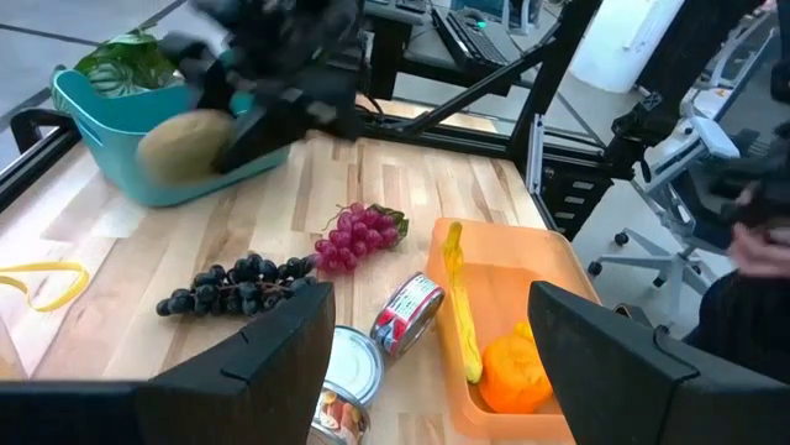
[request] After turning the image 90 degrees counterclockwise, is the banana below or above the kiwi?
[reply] above
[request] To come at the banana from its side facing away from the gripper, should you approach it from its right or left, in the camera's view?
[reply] right
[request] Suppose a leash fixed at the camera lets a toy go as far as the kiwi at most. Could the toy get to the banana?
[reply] no
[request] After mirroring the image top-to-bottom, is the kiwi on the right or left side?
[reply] left
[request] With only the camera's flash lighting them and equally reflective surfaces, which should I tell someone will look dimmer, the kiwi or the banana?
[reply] the banana
